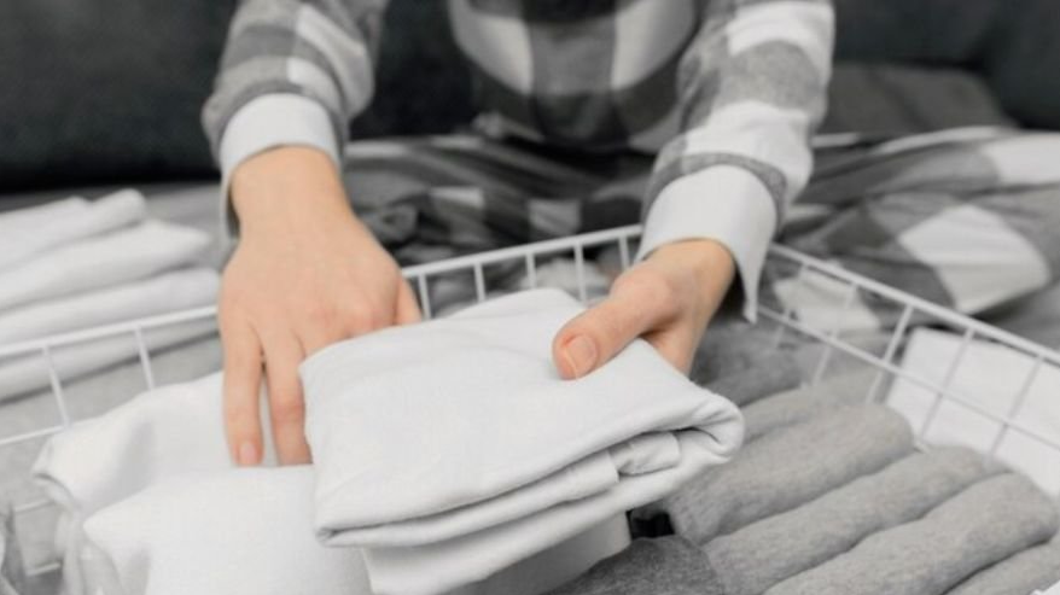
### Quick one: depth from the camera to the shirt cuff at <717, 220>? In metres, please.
0.652m

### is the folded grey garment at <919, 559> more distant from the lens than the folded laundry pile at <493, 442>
yes

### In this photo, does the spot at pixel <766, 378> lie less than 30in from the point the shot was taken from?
yes

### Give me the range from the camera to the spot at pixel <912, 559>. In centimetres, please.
49.5cm

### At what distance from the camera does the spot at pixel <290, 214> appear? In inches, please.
26.4in

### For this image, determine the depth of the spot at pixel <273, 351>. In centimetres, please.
57.1cm

